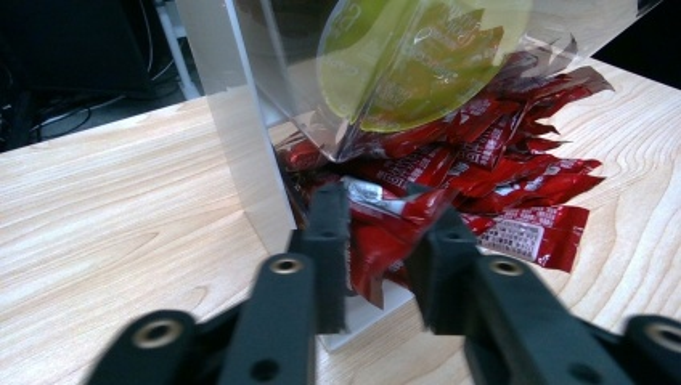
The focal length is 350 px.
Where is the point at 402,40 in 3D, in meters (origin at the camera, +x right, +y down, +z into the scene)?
(0.013, -0.033, 0.075)

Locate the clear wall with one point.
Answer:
[243, 121]

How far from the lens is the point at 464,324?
80 millimetres

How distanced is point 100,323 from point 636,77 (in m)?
0.562

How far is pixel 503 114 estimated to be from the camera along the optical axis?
119mm

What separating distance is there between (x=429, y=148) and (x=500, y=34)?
1.68 inches

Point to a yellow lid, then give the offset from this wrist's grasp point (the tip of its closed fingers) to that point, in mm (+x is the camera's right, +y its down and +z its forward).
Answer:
[410,55], offset (6, -39, -34)

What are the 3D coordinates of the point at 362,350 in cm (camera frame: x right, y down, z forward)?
(1.2, 8.6, 18.9)

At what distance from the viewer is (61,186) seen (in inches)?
11.24

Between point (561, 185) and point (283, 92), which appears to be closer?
point (283, 92)

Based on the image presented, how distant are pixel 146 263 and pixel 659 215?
1.195 feet

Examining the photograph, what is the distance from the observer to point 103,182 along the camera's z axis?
28.9 cm

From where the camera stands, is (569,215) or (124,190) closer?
(569,215)

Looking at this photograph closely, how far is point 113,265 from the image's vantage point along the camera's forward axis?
0.757 ft

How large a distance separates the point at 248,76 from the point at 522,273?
0.303 feet

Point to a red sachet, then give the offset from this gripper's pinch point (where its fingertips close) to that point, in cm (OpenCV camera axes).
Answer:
(386, 202), offset (0.3, -0.5, -2.0)

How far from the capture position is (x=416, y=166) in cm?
11.3

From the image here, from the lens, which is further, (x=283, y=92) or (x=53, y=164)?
(x=53, y=164)

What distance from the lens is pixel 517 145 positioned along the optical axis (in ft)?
0.509

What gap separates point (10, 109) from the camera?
4.275 feet
